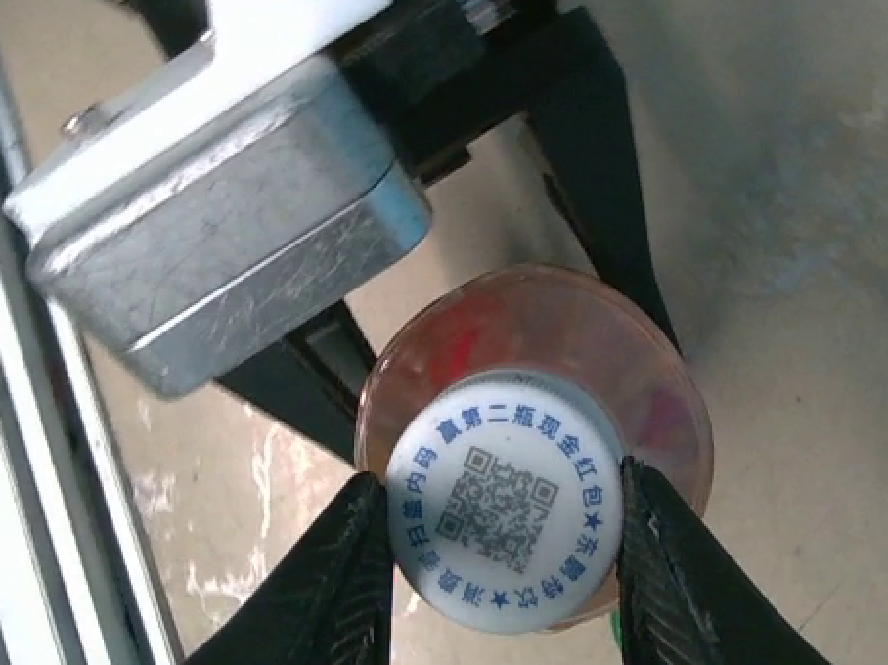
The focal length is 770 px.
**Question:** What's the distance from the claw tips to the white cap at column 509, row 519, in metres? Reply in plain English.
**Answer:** The straight-line distance between the gripper tips and the white cap at column 509, row 519 is 0.006 metres.

